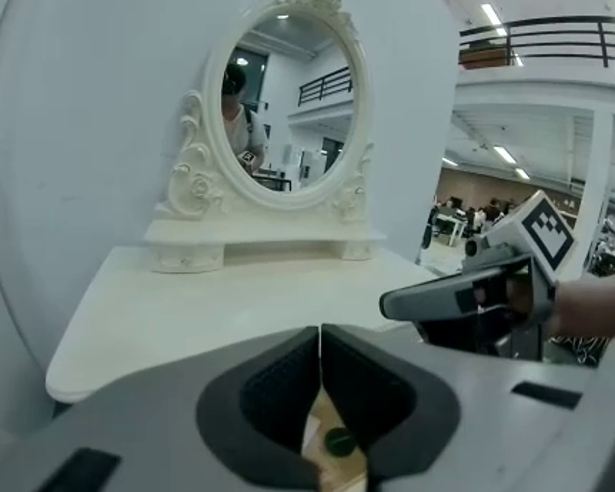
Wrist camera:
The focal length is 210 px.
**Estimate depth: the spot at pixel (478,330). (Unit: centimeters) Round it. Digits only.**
16

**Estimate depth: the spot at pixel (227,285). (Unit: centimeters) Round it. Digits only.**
48

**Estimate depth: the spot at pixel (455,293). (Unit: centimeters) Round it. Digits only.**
15

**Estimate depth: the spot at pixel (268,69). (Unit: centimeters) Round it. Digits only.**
50

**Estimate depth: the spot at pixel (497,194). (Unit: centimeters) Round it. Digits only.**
400

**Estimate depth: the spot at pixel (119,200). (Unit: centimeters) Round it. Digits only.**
47

